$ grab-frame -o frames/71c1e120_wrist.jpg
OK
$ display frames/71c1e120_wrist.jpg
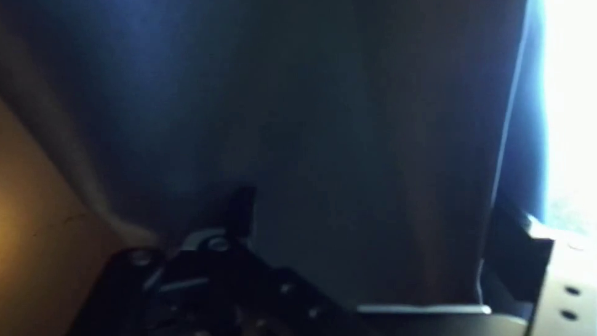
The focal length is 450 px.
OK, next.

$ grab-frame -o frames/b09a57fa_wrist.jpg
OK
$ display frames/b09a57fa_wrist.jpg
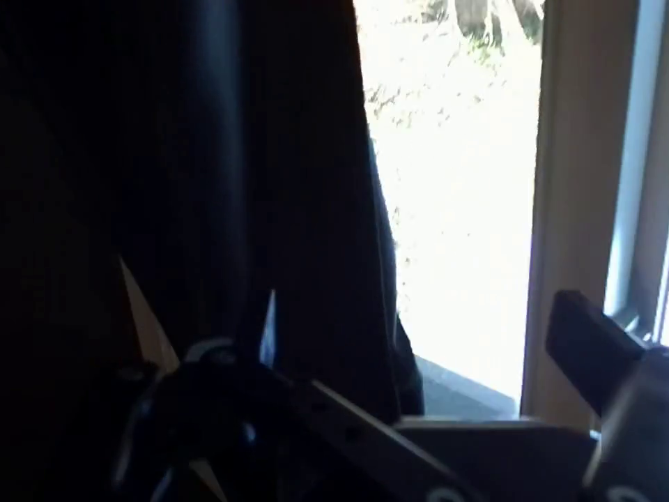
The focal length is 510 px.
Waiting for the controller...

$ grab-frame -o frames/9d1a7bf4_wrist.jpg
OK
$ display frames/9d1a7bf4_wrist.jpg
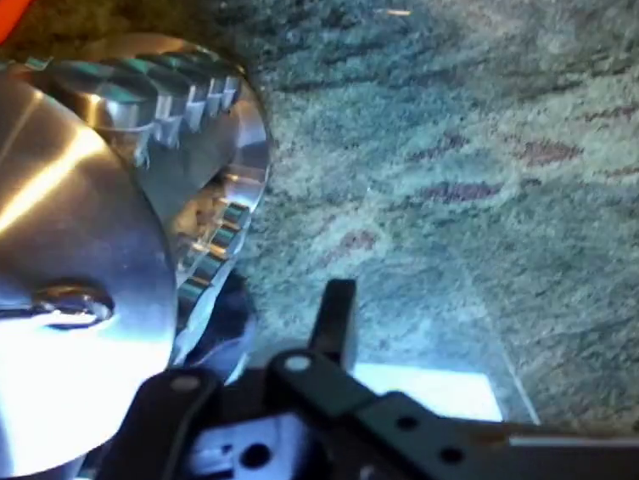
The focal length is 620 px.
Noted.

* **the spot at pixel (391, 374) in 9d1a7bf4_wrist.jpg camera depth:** 0.734 m
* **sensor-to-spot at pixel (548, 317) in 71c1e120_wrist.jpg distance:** 0.087 m
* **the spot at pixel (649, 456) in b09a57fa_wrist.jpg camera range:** 0.080 m
